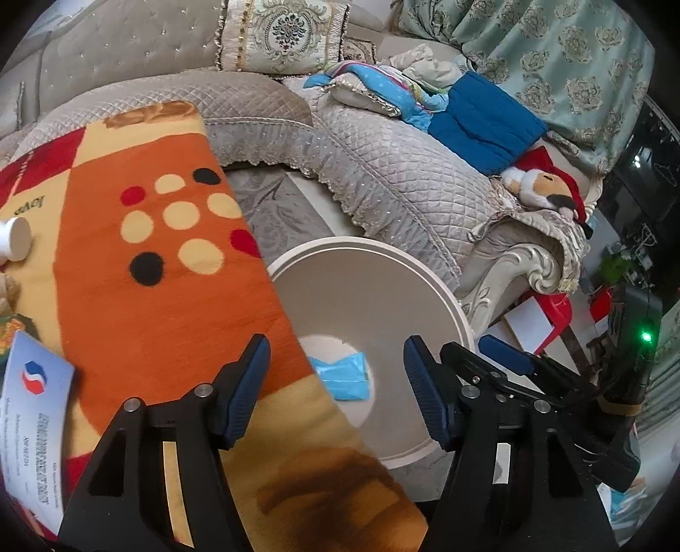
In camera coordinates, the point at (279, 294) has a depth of 30.0 cm.
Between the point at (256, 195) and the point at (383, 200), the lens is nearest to the point at (383, 200).
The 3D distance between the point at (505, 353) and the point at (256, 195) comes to 99.4 cm.
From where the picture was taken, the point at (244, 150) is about 92.5 cm away.
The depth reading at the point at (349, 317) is 43.4 cm.
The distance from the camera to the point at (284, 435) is 11.9 cm.
